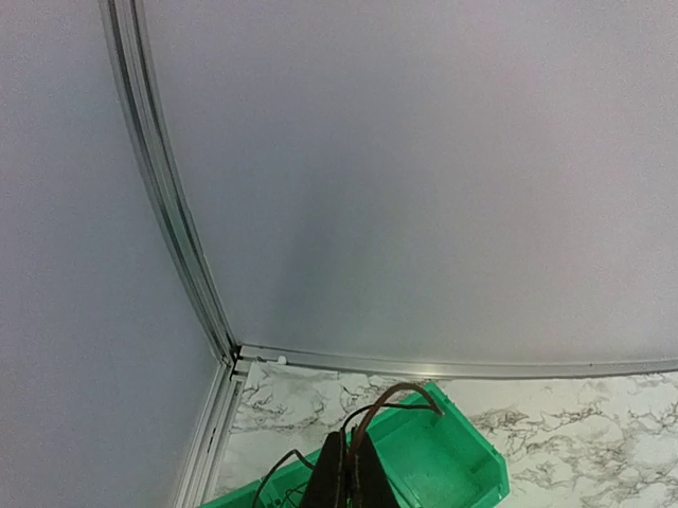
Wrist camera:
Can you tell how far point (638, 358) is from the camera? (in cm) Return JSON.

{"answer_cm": 49.4}

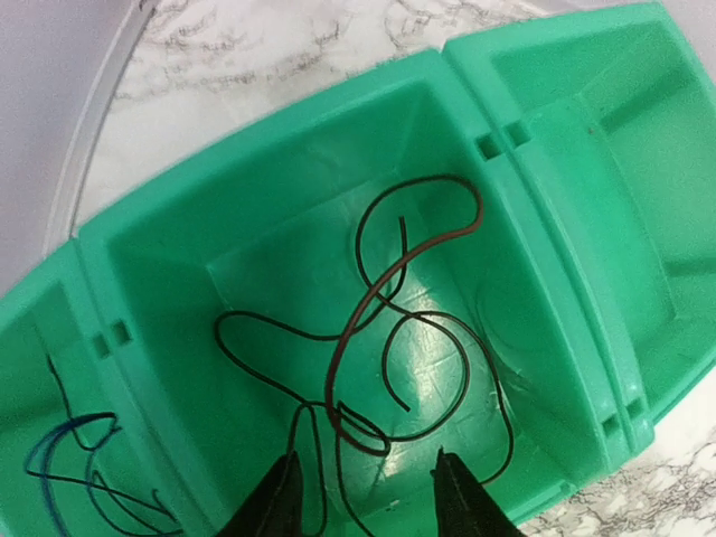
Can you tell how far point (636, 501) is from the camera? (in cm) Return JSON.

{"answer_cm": 16.8}

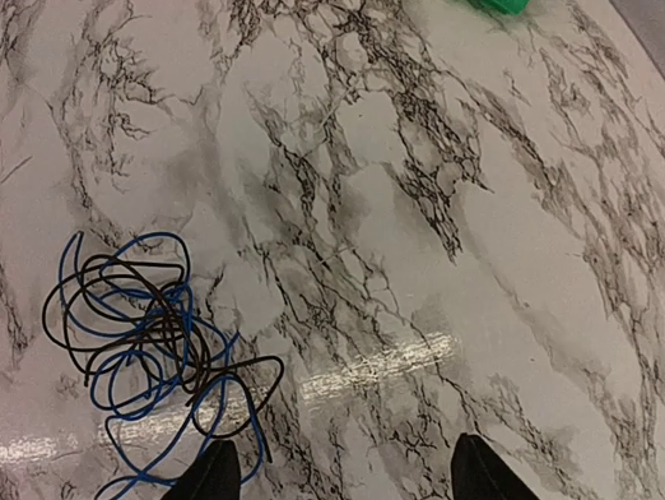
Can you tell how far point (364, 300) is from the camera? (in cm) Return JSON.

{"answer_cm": 24.2}

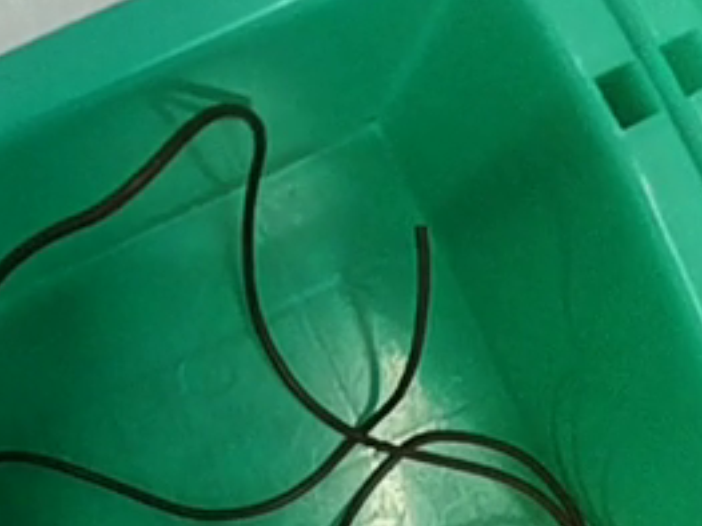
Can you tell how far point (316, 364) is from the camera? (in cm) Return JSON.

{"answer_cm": 16.7}

